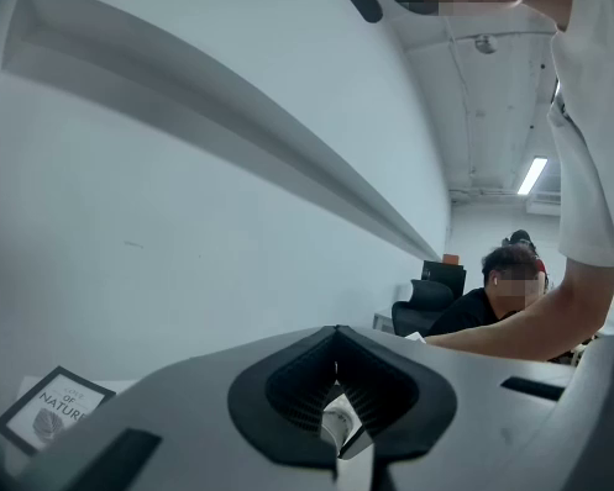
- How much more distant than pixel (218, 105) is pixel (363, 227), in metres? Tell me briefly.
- Pixel (363, 227) is farther by 0.625m.
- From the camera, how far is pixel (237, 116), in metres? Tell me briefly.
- 0.486m or so.
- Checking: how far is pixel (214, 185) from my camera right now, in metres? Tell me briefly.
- Maybe 0.498m.
